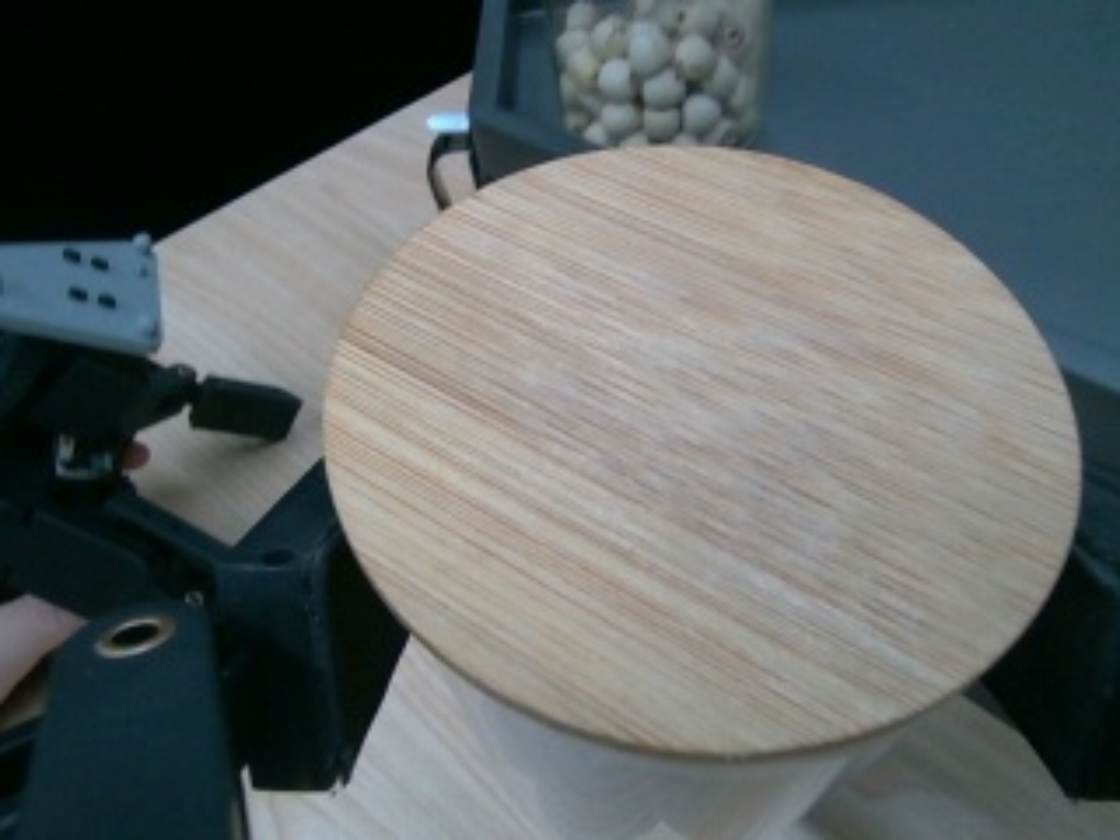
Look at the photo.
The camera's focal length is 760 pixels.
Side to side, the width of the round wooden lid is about 2.7 in.
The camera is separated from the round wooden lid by 2.7 in.
